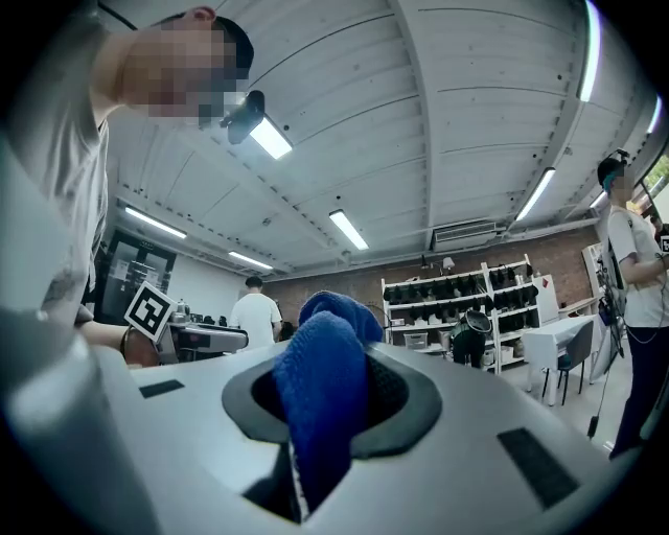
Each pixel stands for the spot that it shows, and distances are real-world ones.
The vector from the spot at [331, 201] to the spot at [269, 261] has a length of 2.8 metres.
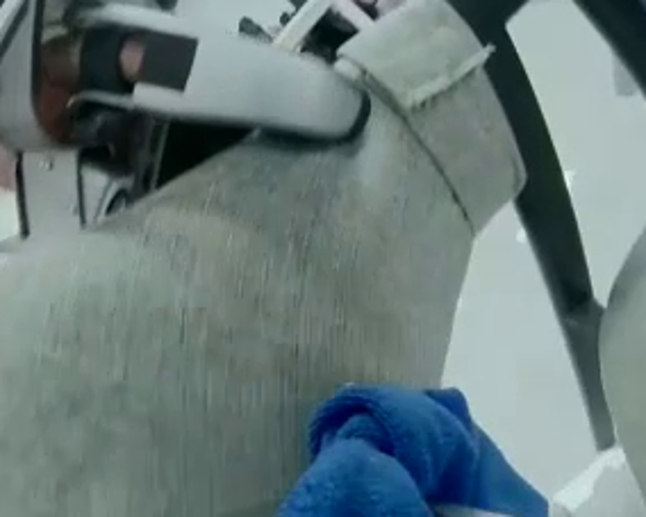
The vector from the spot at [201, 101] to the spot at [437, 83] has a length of 0.1 metres.
